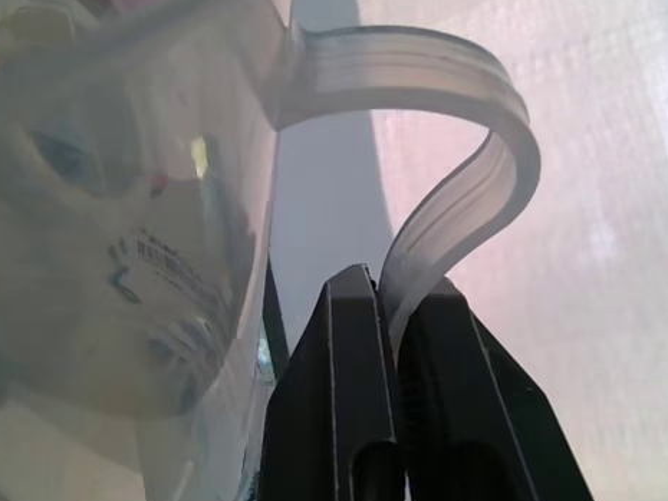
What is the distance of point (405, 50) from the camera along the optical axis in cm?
7.3

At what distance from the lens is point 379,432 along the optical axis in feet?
0.206

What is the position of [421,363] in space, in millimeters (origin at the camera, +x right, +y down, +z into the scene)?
(11, 14, 72)

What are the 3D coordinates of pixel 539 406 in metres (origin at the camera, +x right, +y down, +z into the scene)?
(0.024, 0.018, 0.068)

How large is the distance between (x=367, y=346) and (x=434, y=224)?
2.0 cm

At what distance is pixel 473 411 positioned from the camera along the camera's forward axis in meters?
0.065

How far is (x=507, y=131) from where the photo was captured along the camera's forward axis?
2.89 inches

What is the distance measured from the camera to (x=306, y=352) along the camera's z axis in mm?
73

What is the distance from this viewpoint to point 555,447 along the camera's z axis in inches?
2.54

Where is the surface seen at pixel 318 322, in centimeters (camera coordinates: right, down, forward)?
(-0.2, 1.0, 7.7)

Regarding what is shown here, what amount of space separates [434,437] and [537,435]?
0.011 meters

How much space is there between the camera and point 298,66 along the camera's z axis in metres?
0.074

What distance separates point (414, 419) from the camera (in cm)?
7.0

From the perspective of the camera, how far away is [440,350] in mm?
71
